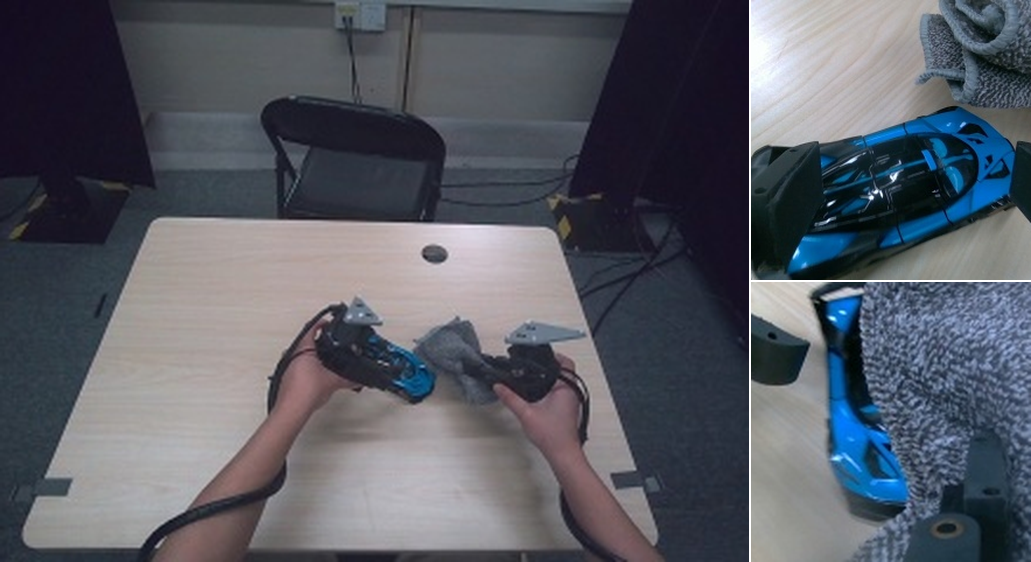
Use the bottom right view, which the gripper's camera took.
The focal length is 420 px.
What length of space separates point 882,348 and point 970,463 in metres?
0.044

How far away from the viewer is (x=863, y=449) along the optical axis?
0.178m

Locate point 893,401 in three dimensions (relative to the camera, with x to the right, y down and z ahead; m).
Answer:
(0.001, -0.005, 0.111)

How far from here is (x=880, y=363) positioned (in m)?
0.113

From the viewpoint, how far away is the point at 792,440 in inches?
9.04

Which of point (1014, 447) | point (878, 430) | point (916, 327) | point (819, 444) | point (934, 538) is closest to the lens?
point (934, 538)

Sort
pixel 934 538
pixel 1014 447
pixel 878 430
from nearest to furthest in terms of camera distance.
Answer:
1. pixel 934 538
2. pixel 1014 447
3. pixel 878 430

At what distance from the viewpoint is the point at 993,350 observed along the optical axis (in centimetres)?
10.1

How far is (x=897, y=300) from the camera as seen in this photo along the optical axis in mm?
112

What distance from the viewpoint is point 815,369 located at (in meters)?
0.261

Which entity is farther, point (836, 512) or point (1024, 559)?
point (836, 512)

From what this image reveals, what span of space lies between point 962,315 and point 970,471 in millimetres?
46

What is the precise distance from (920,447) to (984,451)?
2.1cm

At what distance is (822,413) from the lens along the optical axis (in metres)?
0.235

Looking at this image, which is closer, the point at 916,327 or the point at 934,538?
the point at 934,538

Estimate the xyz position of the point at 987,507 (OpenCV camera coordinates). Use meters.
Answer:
(0.017, 0.015, 0.071)

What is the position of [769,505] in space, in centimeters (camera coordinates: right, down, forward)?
(-5.4, 3.8, 20.7)

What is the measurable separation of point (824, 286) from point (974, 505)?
21.0cm

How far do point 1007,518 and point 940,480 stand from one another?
0.031 meters

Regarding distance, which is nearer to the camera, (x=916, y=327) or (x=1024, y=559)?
(x=1024, y=559)

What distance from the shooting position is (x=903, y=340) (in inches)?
4.36

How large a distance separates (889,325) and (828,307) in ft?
0.462

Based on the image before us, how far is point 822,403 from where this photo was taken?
0.241 metres
